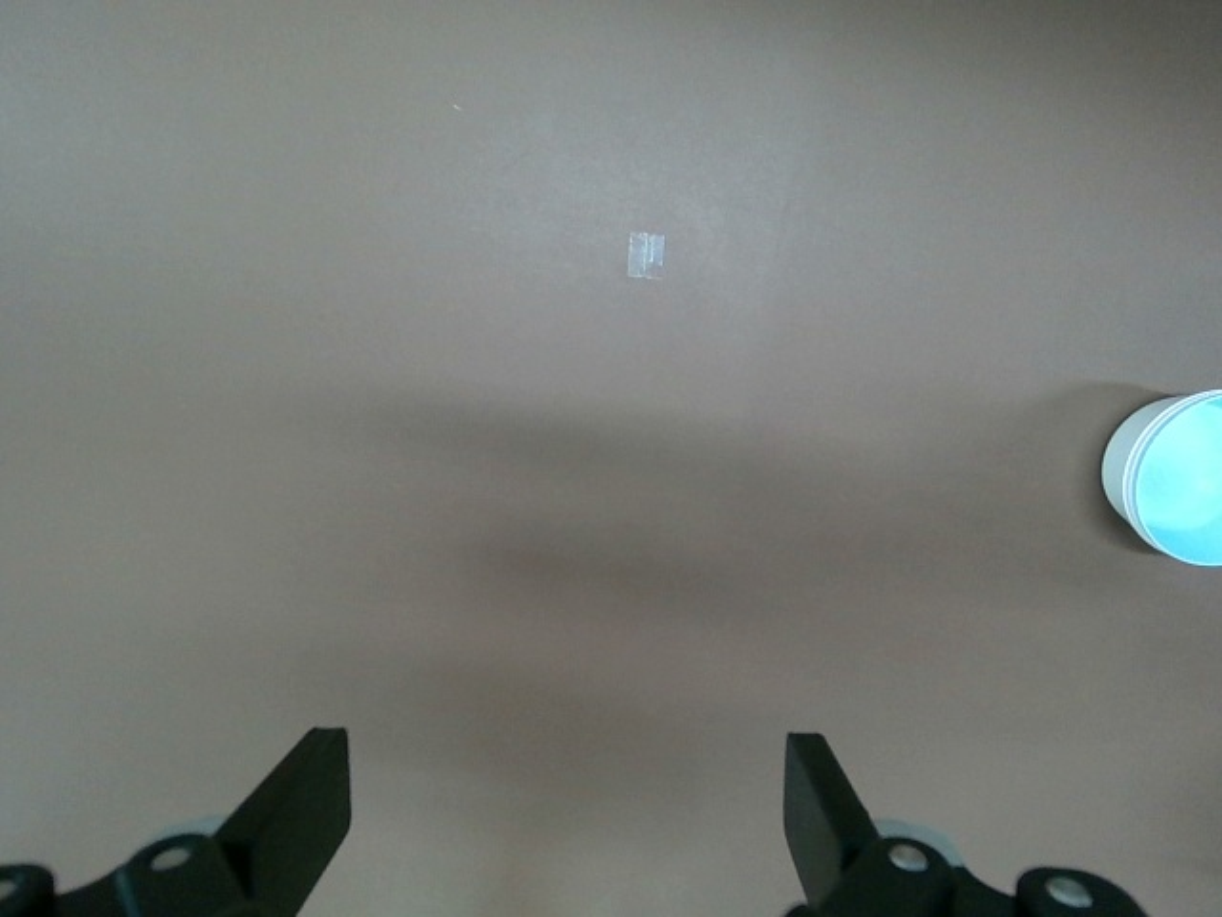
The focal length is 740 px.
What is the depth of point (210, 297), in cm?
52.1
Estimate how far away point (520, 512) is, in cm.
55.3
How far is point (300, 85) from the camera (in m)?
0.486
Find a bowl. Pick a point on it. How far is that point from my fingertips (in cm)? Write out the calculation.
Where the fingertips would meet: at (570, 746), depth ≈ 16.4 cm
Bowl: at (1169, 480), depth ≈ 52.0 cm
Ahead = object depth - fingertip depth = 52.0 - 16.4 = 35.6 cm
Right of the fingertips ≈ 40.2 cm
Down from the fingertips ≈ -5.3 cm
Distance = √(ahead² + right² + down²) = √(35.6² + 40.2² + (-5.3)²) = 54.0 cm
